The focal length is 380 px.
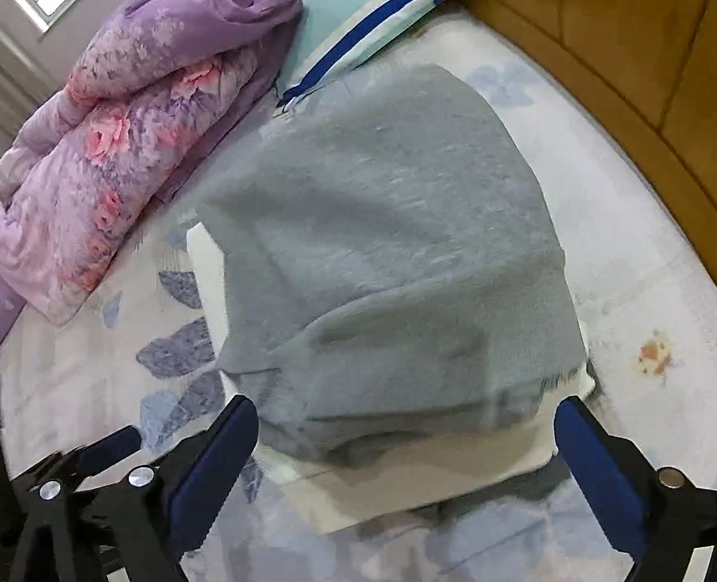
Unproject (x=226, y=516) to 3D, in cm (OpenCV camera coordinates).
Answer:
(-16.2, 25.9, 36.4)

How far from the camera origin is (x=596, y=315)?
0.960ft

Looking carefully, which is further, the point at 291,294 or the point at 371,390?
the point at 291,294

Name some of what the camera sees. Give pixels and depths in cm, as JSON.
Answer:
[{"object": "folded grey sweatshirt", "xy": [397, 264], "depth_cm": 19.3}, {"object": "teal striped pillow", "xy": [367, 3], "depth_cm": 47.2}, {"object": "purple floral quilt", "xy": [148, 143], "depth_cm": 49.5}, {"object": "folded white garment", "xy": [422, 478], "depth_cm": 24.2}]

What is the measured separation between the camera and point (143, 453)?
430 millimetres

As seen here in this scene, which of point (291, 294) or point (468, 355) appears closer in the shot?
point (468, 355)

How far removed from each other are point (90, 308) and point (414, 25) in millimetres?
771

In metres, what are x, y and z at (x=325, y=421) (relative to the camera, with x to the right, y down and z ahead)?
(-0.021, 0.077, 0.214)

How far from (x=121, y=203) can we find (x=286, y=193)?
46.6 cm

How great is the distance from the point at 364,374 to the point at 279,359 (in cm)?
6.3

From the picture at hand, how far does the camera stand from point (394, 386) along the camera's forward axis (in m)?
0.20

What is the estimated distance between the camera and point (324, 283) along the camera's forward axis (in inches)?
8.39

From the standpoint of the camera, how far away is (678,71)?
191mm

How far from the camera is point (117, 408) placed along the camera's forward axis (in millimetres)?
474

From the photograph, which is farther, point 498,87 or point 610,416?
point 498,87

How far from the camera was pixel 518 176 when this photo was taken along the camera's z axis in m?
0.18

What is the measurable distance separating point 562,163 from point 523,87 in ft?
0.45

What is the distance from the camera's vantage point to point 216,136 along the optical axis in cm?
58.5
